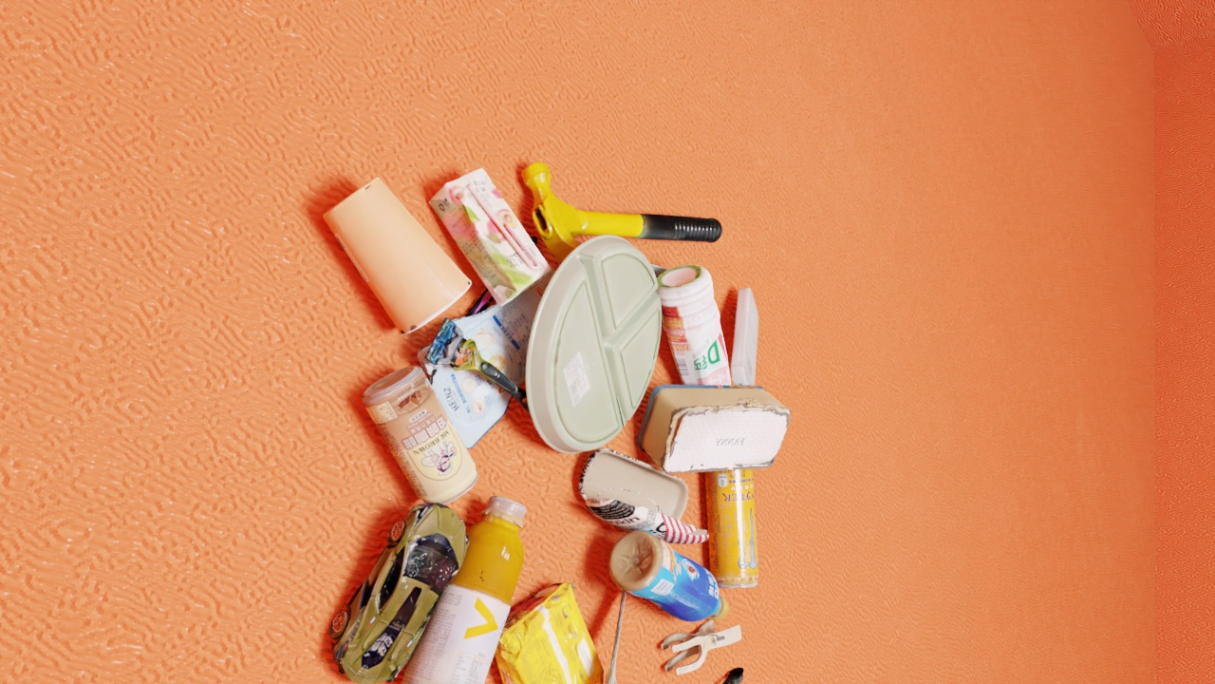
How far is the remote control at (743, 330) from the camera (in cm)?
109.1
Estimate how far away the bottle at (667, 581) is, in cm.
95.5
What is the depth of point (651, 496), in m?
0.90
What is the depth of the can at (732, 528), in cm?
104.7
